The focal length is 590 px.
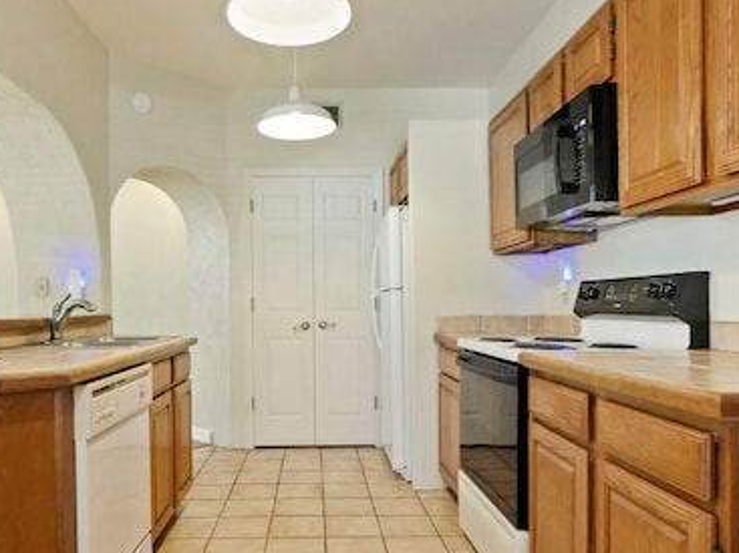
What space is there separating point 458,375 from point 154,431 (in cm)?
147

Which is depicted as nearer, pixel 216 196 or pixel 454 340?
pixel 454 340

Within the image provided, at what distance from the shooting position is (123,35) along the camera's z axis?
347 cm

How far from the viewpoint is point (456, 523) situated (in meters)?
2.77

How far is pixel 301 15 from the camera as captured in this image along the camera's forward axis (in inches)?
73.4

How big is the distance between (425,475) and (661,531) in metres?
2.29

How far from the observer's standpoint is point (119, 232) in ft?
16.1

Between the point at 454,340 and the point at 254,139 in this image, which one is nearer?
the point at 454,340

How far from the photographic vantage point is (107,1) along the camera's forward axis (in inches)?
122

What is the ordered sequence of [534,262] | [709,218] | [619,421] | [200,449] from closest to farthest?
[619,421] → [709,218] → [534,262] → [200,449]

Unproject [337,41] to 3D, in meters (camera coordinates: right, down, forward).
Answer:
(-0.20, -1.35, 3.61)

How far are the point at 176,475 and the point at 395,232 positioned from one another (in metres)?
1.94

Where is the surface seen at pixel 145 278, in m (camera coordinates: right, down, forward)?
(-1.89, 0.03, 4.83)

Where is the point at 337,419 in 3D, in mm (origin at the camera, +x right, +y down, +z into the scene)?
(-253, 1096, 4335)

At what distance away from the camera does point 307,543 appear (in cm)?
247

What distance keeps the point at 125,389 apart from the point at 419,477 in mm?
2010

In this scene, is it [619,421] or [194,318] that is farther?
[194,318]

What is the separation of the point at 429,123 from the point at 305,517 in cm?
233

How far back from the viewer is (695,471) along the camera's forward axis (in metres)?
1.06

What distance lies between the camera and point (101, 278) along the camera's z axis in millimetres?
3310

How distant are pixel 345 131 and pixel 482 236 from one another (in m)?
1.48

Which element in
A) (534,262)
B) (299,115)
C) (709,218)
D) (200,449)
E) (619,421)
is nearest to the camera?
(619,421)

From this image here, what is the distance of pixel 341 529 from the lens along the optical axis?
2.65 m
